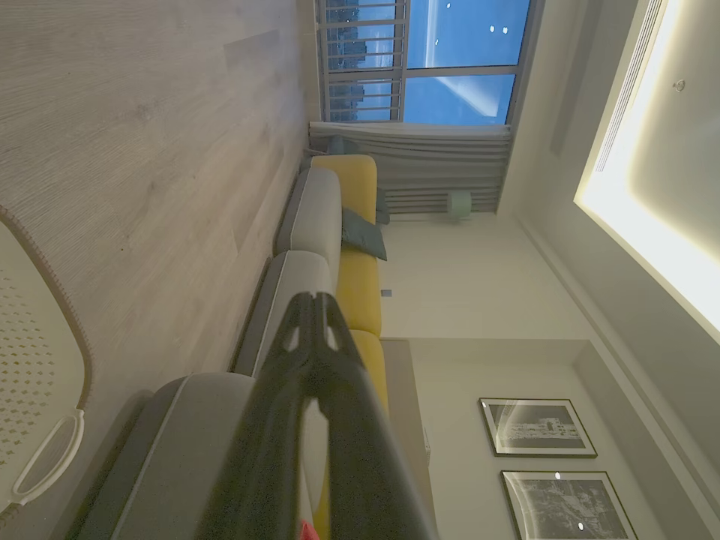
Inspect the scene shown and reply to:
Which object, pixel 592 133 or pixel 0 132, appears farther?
pixel 592 133

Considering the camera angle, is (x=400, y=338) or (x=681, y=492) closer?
(x=681, y=492)

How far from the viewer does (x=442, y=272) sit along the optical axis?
344.2 centimetres

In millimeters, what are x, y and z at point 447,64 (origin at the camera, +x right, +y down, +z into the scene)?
(851, -2018, 3600)

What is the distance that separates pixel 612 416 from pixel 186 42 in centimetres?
303.4

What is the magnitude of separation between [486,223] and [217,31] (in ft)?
11.550

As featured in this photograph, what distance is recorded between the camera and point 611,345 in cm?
265.4

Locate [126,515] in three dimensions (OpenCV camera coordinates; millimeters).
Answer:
(-380, 404, 558)

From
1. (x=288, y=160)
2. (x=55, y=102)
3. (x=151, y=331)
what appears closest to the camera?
(x=55, y=102)

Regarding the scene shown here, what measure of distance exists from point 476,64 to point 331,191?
7.132 feet

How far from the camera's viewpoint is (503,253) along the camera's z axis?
3682mm

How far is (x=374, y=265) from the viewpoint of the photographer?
9.685 ft

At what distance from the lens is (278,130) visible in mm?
2311

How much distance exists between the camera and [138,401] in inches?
31.38

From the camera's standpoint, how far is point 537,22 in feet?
10.435

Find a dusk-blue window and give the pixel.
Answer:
(460,74)

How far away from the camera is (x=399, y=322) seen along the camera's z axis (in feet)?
9.535

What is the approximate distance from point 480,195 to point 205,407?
3990mm
